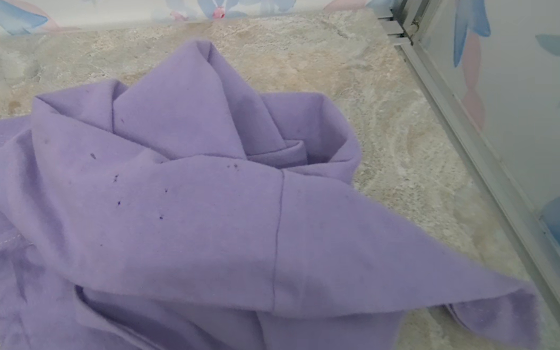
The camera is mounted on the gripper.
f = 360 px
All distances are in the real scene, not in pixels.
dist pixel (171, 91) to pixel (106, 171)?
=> About 6.0 cm.
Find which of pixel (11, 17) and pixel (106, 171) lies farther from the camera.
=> Pixel (11, 17).
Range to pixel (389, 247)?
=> About 19.4 cm.
